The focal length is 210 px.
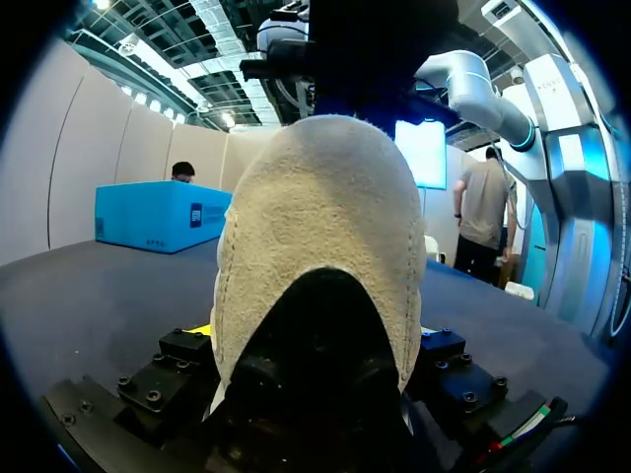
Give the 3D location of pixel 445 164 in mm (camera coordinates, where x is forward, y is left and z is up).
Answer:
(1403, -1094, 642)

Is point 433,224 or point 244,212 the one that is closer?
point 244,212

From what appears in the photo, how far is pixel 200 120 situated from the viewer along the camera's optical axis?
4.69 m

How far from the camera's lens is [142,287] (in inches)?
7.10

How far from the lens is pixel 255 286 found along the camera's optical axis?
62mm

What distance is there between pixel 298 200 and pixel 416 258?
0.05m

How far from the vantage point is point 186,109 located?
4.18 metres

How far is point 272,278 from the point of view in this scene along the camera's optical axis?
62mm

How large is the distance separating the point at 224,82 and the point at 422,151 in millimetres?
5010

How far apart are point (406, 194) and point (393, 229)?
16 mm

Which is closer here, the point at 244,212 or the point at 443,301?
the point at 244,212

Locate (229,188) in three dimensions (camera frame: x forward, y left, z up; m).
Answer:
(2.521, 1.110, 0.688)

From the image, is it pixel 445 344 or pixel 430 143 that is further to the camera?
pixel 430 143

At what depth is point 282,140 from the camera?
70mm

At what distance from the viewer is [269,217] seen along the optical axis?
0.214 feet

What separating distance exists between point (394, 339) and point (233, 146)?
115.60 inches

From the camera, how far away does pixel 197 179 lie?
7.398 ft

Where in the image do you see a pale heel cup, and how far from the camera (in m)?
[315,247], 0.063 m
